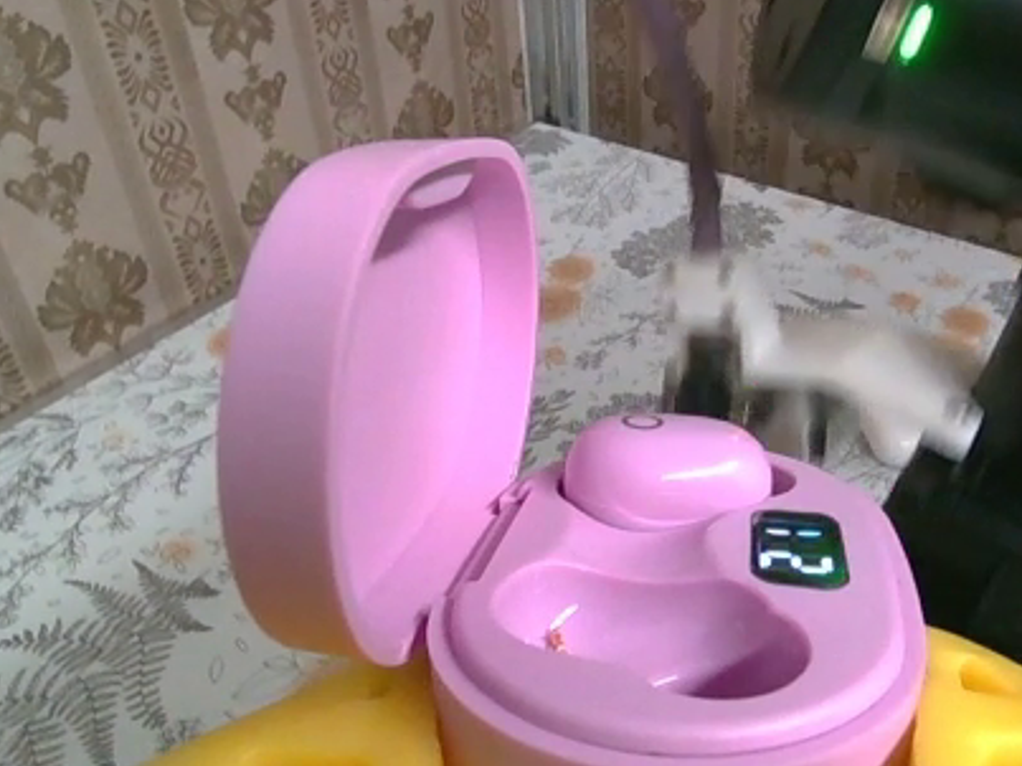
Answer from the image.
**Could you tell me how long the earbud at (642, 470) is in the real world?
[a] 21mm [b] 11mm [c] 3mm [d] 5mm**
a

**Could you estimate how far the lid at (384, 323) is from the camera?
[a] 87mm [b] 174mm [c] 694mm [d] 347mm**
a

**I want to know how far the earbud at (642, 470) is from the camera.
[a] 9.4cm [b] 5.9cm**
a

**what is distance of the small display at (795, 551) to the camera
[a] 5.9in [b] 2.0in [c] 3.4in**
c

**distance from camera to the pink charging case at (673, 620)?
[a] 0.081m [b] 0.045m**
a

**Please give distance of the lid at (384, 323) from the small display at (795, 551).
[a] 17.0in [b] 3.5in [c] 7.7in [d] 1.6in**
d

